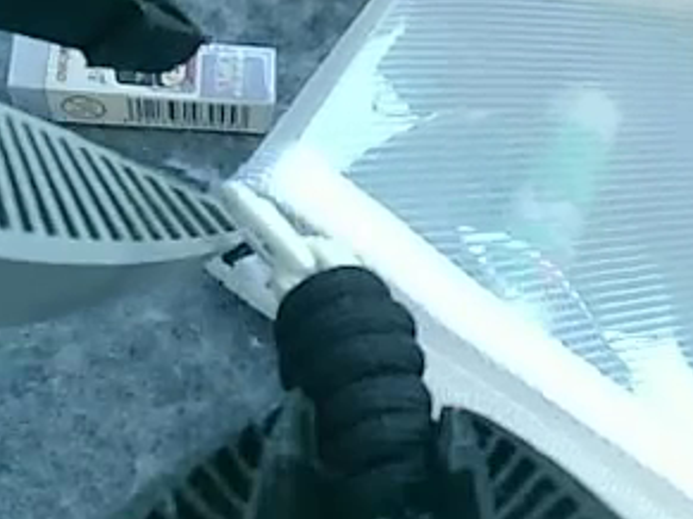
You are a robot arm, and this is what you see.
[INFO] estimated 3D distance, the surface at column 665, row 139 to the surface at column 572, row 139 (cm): 2.6
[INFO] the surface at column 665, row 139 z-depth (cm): 26.9
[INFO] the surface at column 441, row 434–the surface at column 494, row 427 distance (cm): 0.6
